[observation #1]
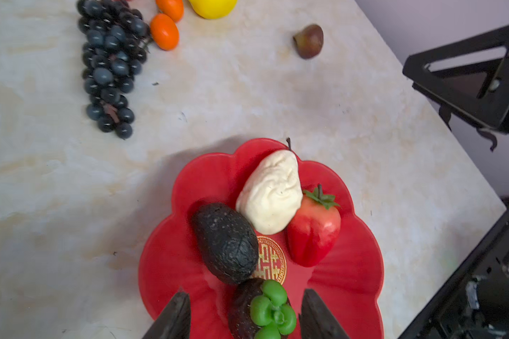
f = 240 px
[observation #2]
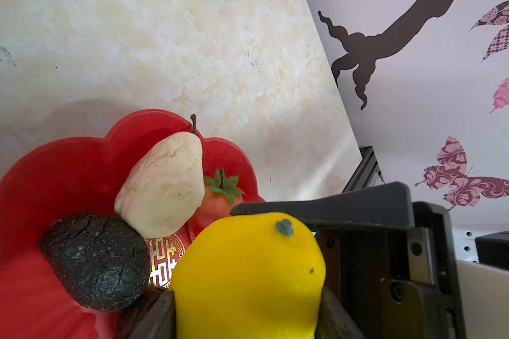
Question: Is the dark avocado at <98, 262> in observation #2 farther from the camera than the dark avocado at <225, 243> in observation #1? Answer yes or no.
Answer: No

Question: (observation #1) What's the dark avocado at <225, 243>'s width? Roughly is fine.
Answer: 5 cm

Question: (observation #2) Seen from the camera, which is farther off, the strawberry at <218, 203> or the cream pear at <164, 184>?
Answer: The strawberry

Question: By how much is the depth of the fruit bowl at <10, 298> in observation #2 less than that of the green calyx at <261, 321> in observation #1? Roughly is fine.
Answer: 5 cm

